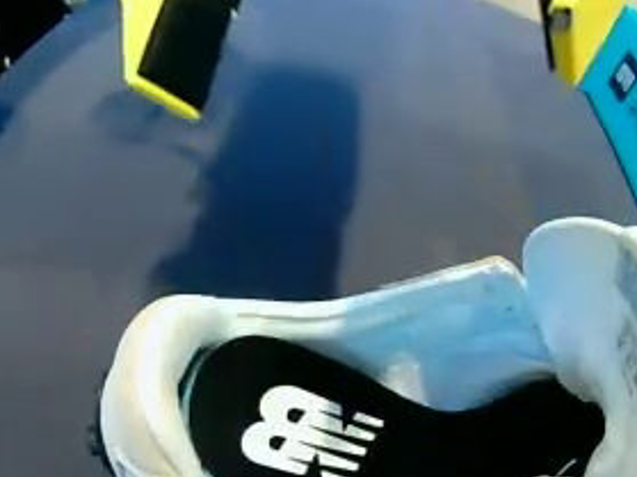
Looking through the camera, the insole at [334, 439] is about 15 centimeters away.
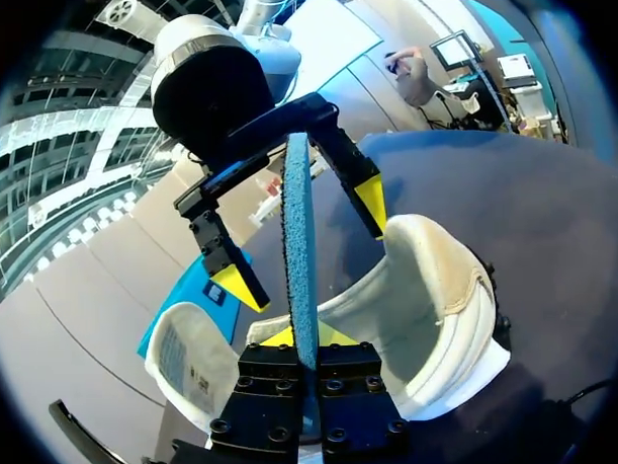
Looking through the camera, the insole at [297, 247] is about 6 centimeters away.
